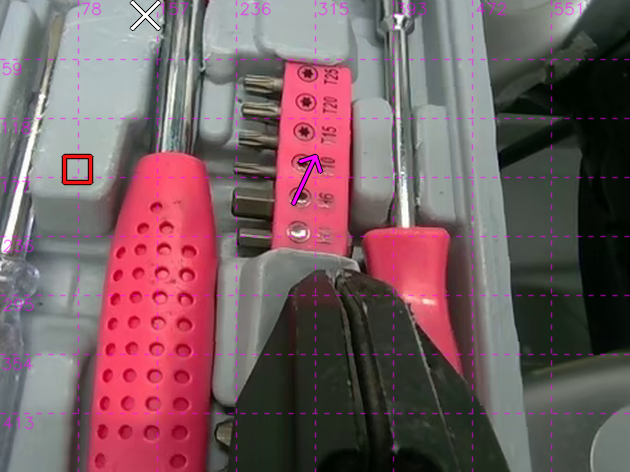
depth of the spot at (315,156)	4.5 inches
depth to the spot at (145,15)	4.7 inches
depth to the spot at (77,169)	4.1 inches
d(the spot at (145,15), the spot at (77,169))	1.6 inches
